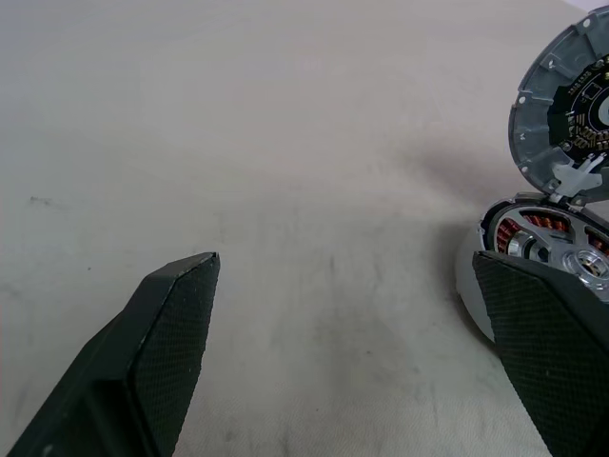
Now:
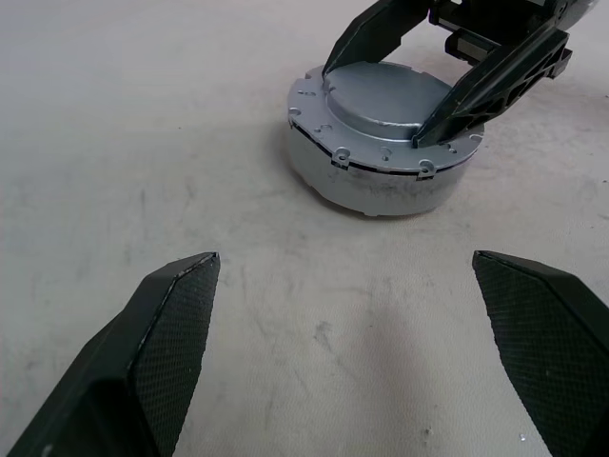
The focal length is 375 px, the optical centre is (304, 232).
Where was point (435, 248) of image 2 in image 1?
hidden
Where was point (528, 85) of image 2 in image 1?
out of view
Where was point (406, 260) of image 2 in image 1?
hidden
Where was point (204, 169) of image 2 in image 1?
[347, 227]
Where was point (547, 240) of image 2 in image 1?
out of view
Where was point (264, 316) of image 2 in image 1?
[391, 418]
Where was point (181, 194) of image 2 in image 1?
[322, 249]
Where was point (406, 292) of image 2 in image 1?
hidden
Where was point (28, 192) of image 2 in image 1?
[180, 205]
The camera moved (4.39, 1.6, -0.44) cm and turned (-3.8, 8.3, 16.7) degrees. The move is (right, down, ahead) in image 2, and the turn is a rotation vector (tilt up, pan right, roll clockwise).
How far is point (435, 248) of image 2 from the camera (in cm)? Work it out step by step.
In image 1: hidden, so can't triangulate
Depth ≈ 17.4 cm
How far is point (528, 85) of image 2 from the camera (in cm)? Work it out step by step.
In image 1: out of view, so can't triangulate
Depth ≈ 15.8 cm
